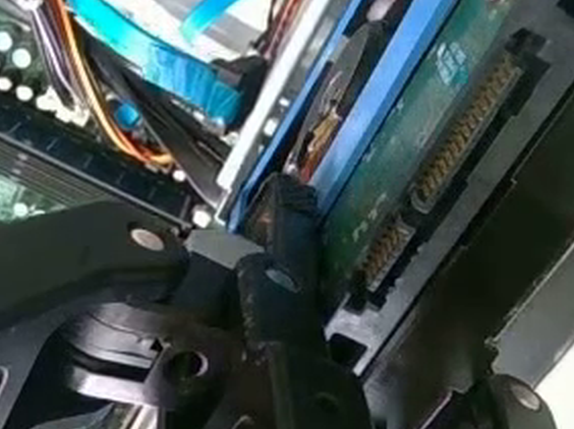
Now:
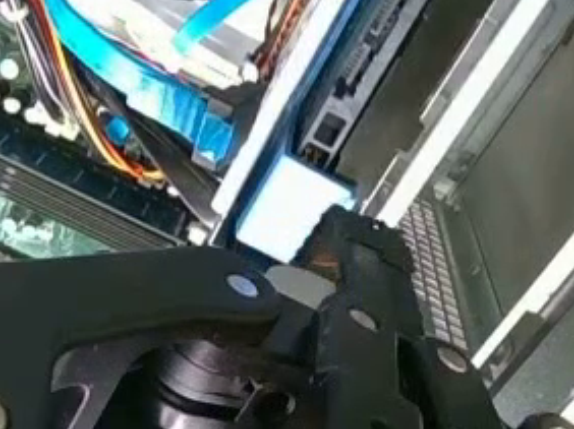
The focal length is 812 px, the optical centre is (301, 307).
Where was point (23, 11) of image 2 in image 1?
[37, 0]
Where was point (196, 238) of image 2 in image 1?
[201, 221]
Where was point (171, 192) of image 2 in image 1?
[178, 176]
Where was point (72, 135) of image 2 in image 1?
[82, 120]
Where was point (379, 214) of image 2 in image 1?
hidden
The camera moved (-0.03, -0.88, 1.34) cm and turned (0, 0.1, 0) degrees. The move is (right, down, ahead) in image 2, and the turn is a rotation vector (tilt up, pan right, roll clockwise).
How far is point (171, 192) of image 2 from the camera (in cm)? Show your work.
Same point in image 1: (178, 176)
Lens distortion: small
Corrected for the turn = (178, 176) rotated by (0, -0.1, 0) degrees = (177, 176)
Shift in y = 176 - 192 = -16 px
Pixels from centre = 176 - 307 = -131 px
Depth = (focal length · move down - pixels from centre · move ahead) / shift = (812 · (-0.88) - (-131) · 1.34) / (-16) = (-714.56 - (-175.54)) / (-16) = -539.02 / (-16) = 33.7 cm
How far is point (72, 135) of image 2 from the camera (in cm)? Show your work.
Same point in image 1: (82, 120)
Lens distortion: small
Corrected for the turn = (82, 120) rotated by (0, -0.1, 0) degrees = (80, 120)
Shift in y = 120 - 135 = -15 px
Pixels from centre = 120 - 307 = -187 px
Depth = (focal length · move down - pixels from centre · move ahead) / shift = (812 · (-0.88) - (-187) · 1.34) / (-15) = (-714.56 - (-250.58)) / (-15) = -463.98 / (-15) = 30.9 cm
